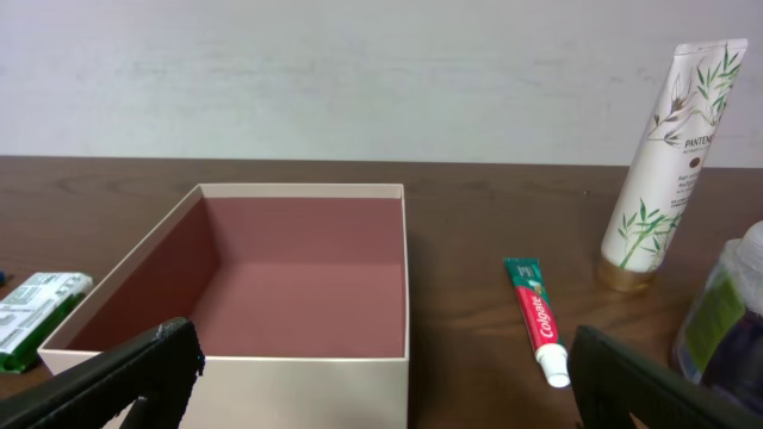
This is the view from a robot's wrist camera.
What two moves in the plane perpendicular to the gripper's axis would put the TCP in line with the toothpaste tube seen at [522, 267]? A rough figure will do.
right: 14 centimetres, down: 13 centimetres

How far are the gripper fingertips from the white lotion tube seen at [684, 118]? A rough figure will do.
around 30 centimetres

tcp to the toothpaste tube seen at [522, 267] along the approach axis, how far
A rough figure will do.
around 25 centimetres

